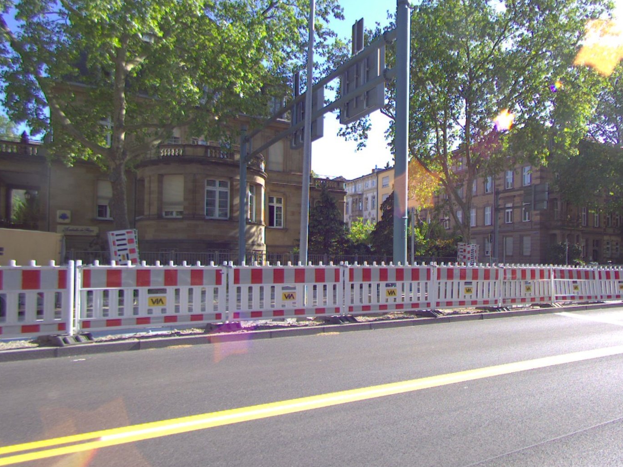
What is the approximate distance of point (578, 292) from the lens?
39.8 ft

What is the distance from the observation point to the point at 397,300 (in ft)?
29.5

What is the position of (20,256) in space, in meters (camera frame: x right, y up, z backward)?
(-8.67, -0.68, -14.03)

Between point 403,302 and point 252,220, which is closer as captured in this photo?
point 403,302

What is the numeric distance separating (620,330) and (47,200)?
28.1 metres

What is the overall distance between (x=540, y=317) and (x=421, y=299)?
2813 millimetres

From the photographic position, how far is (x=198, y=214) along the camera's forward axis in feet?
84.1

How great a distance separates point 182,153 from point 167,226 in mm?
4074

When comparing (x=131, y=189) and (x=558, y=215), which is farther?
(x=558, y=215)

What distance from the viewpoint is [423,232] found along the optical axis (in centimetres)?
3742

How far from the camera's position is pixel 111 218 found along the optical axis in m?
28.0

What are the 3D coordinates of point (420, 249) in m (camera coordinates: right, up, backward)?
(8.22, -1.15, -33.15)

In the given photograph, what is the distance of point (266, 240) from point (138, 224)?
29.0 ft

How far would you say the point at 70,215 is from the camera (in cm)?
2705

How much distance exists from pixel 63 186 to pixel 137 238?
514 centimetres

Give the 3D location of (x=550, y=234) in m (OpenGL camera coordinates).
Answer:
(25.46, -0.09, -45.69)

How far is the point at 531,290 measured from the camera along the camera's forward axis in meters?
11.1

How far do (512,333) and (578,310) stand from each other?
4.25m

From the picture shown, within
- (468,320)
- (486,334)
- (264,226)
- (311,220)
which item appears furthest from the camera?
(264,226)

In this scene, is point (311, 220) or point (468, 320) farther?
point (311, 220)

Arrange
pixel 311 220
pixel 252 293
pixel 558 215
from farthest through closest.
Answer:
pixel 558 215 → pixel 311 220 → pixel 252 293

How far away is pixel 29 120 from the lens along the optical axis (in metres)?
16.0

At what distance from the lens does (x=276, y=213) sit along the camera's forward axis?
3375cm
